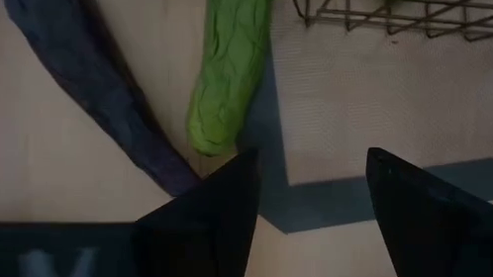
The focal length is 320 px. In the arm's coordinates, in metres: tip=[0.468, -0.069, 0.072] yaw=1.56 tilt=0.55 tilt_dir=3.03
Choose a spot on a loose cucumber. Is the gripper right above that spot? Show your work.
Loose cucumber: pixel (231, 37)
Going straight down, the gripper lands at: (300, 168)
Error right in the picture ~ -0.037 m
Error up in the picture ~ 0.062 m
Picture right, in the arm's axes = (cos(yaw), sin(yaw)) = (cos(1.56), sin(1.56)) = (0.011, 1.000)
Picture up, in the arm's axes = (-sin(yaw), cos(yaw)) = (-1.000, 0.011)
Move = error right * picture right + error up * picture up = -0.037 * (0.011, 1.000) + 0.062 * (-1.000, 0.011) = (-0.062, -0.036) m
Goal = tip + move = (0.468, -0.069) + (-0.062, -0.036) = (0.406, -0.105) m
Distance to move = sqrt((-0.062)**2 + (-0.036)**2) = 0.072 m
Lined up (within 0.02 m)? 0.072 >= 0.02, so no
